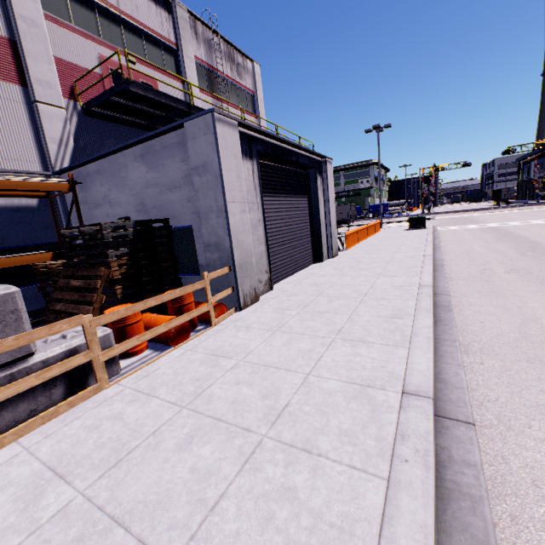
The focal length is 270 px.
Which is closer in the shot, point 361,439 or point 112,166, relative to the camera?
point 361,439

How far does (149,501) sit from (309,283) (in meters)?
7.60

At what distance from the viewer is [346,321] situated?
5.79 metres

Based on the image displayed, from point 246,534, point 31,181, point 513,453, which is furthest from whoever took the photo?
point 31,181

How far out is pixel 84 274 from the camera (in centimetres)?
648

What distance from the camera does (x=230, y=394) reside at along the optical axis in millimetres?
3748

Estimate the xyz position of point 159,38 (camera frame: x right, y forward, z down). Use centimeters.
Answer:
(-605, 1460, -1253)

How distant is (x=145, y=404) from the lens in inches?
148

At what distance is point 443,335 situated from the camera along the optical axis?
5094 millimetres

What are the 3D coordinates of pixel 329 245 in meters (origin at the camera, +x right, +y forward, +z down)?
(2.89, 13.91, -1.37)

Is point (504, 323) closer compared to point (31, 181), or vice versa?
point (504, 323)

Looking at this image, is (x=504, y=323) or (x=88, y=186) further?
(x=88, y=186)

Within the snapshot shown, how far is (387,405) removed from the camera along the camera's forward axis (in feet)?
10.5

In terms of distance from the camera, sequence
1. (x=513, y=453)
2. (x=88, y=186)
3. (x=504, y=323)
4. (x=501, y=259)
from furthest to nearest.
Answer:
(x=501, y=259), (x=88, y=186), (x=504, y=323), (x=513, y=453)

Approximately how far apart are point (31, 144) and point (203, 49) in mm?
12843

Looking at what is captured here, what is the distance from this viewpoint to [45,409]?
3771 mm

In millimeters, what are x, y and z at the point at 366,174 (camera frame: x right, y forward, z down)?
(25532, 73938, -26687)

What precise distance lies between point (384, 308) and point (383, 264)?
5.33m

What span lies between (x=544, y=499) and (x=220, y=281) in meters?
6.45

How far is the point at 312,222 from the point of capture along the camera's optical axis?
12938mm

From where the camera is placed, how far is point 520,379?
3785 millimetres

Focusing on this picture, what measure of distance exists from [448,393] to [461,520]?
1.68 m

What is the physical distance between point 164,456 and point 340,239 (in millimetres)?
14764
